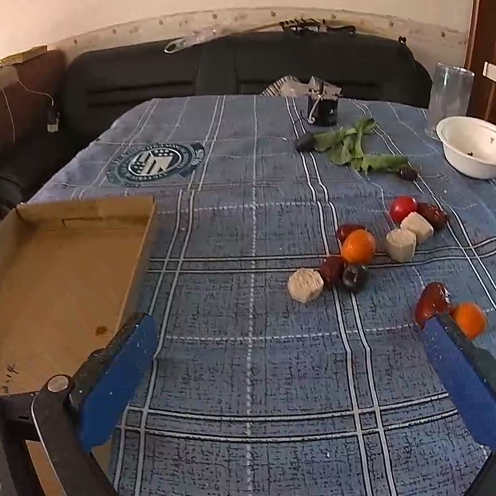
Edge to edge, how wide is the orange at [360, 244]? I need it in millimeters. 31
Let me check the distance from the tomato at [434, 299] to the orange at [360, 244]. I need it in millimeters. 83
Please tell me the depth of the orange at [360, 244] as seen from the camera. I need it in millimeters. 277
